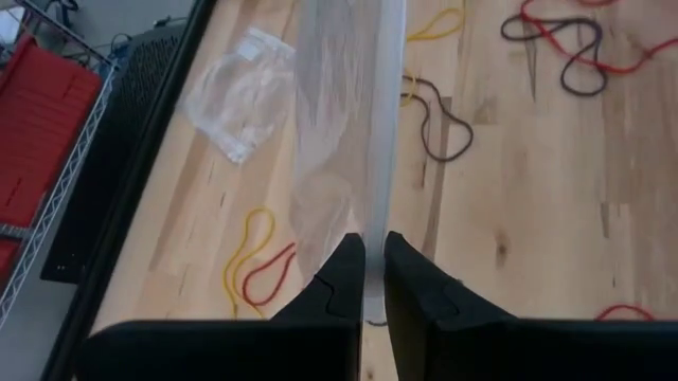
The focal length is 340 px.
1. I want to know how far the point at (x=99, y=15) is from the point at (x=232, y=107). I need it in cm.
270.3 cm.
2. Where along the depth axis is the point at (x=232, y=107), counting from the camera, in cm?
42.3 cm.
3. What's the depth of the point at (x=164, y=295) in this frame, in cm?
36.3 cm.
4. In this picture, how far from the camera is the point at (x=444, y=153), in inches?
12.2 in.
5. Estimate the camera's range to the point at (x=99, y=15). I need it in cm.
234.0 cm.
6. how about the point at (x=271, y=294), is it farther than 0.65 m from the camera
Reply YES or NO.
NO.
